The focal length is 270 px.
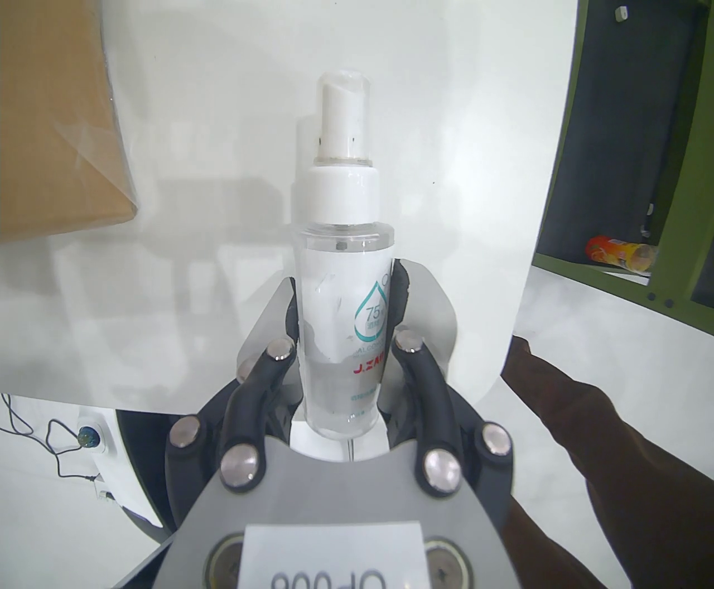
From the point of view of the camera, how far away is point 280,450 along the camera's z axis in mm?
62

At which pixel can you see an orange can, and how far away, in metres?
[619, 252], 0.558 metres

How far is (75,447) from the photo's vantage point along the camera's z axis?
94.2 cm

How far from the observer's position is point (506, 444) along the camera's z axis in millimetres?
66

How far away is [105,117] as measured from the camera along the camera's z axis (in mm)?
115

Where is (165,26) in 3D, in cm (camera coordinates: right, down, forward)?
(-8.1, -11.7, 10.7)

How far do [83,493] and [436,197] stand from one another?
169.9cm

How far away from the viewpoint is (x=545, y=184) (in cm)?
12.8

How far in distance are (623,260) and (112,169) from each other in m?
0.83

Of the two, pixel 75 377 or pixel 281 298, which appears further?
pixel 75 377

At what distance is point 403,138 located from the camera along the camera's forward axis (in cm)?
12.2

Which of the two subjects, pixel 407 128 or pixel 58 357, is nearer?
pixel 407 128

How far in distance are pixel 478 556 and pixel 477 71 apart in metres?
0.16

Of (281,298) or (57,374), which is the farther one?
(57,374)

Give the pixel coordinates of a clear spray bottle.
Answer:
(341,262)

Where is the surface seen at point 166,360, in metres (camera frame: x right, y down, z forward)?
(-0.113, 0.044, 0.163)

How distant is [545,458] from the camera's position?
3.349 feet

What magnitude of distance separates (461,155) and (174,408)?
22.6 cm

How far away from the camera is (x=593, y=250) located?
617 millimetres
